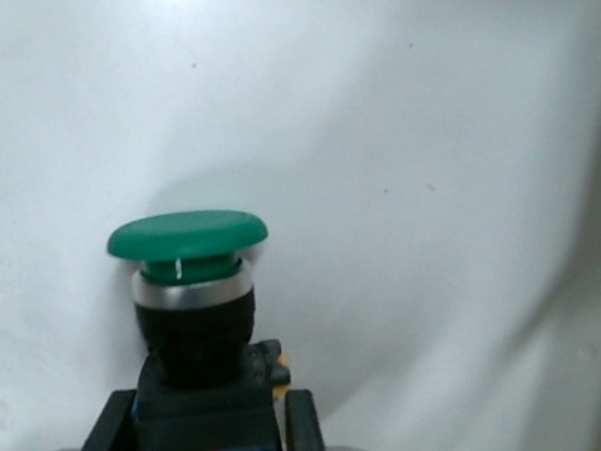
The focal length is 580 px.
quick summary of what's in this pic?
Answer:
A green mushroom-head push button with a silver collar and black body sits at the gripper against a plain whitish surface.
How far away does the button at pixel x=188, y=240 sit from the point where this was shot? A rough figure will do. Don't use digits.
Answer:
Fourteen centimetres.
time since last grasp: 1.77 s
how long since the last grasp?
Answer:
1.77 s
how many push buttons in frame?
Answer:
There is one push button.
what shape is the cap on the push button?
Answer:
Round, mushroom-like
